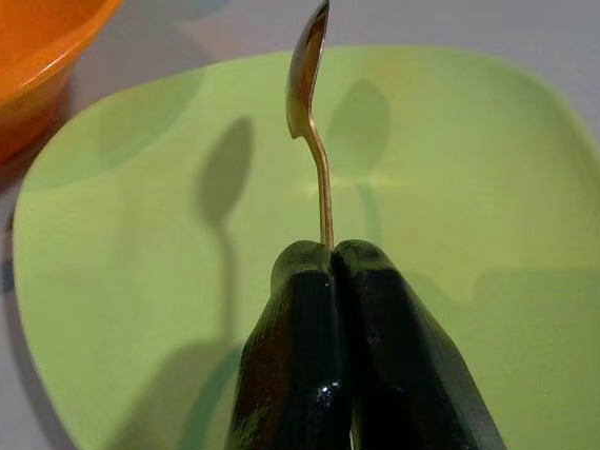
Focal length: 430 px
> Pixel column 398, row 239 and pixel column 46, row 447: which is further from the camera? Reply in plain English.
I think pixel column 398, row 239.
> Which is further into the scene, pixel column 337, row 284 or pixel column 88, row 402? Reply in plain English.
Pixel column 88, row 402, it's more distant.
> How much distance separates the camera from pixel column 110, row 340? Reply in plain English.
Close to 11.8 cm.
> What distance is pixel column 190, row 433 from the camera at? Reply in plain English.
The camera is 10.8 cm from pixel column 190, row 433.
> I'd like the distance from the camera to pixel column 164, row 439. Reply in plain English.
Its depth is about 10.5 cm.
